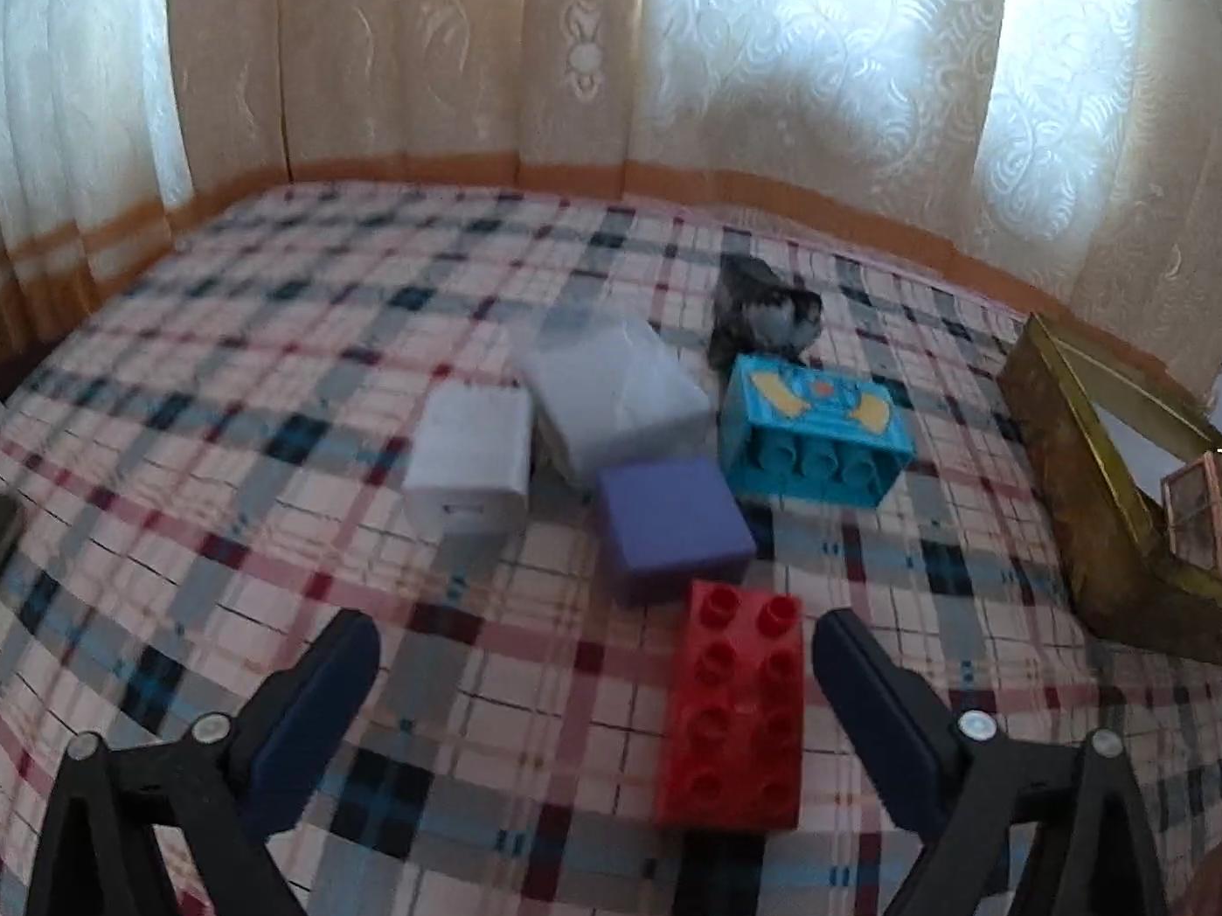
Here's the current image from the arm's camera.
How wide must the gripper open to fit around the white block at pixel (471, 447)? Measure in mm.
37 millimeters wide.
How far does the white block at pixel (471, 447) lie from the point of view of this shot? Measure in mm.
Somewhere near 160 millimeters.
